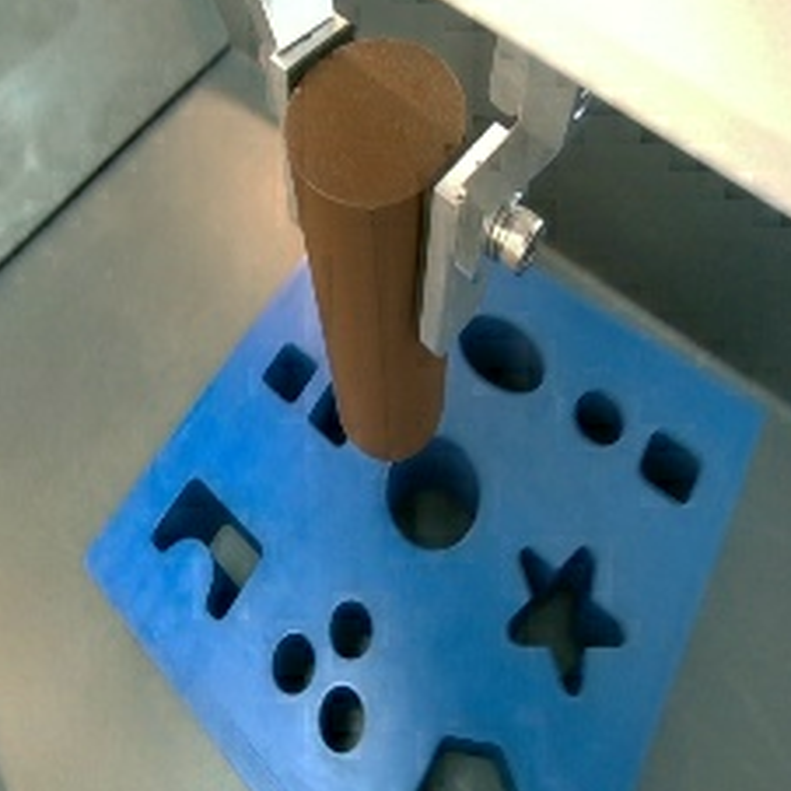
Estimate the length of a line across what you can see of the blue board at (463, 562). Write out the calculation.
True span: about 24.3 cm
Opposite edges: (158, 453), (682, 640)
Span in pixels = sqrt((682 - 158)^2 + (640 - 453)^2) = 556 px
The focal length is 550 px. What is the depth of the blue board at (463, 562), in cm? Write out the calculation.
Distance = focal length * true span / span in pixels = 550 * 24.3 / 556 = 24.0 cm
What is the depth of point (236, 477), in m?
0.268
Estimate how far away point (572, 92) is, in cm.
9.6
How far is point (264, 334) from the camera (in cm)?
30.1
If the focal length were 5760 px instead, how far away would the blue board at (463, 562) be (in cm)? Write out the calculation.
Distance = focal length * true span / span in pixels = 5760 * 24.3 / 556 = 251.7 cm
